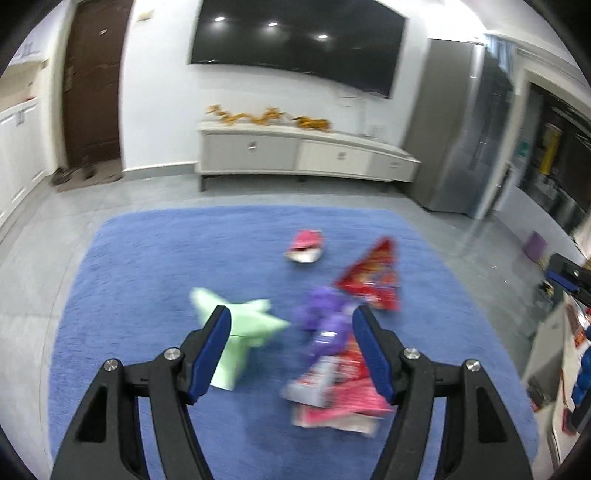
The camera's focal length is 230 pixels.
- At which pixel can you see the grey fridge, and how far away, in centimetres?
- (461, 129), 126.9 cm
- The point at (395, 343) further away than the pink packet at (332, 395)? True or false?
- false
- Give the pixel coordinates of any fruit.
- I don't see the fruit anywhere in the frame.
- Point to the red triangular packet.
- (373, 280)
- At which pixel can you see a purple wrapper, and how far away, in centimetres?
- (325, 314), 18.9 cm
